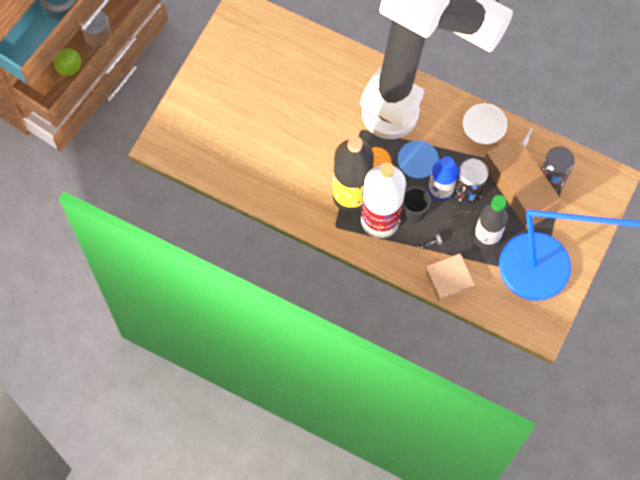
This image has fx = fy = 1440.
What distance separates the coaster near (417,159) from the camera?
Answer:
Approximately 11.1 ft
What distance separates the bottle near (443,178) from the camera?
Answer:
Approximately 10.7 ft
What distance separates the bowl near (485,123) from the camera?
Answer:
Approximately 11.3 ft
